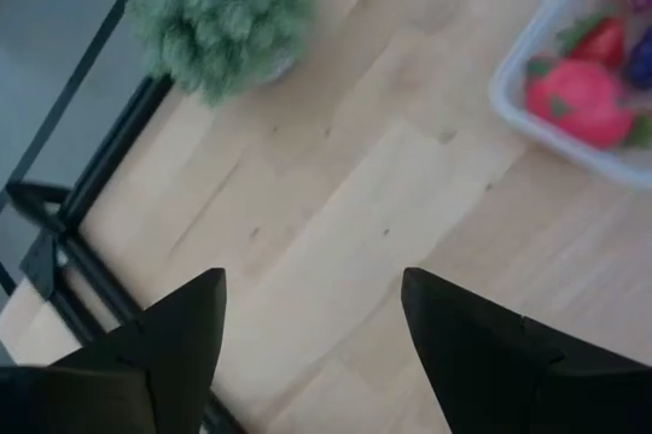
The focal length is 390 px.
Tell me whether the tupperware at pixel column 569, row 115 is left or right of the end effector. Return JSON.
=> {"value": "right"}
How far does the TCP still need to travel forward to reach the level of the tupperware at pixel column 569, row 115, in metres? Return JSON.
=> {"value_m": 0.157}
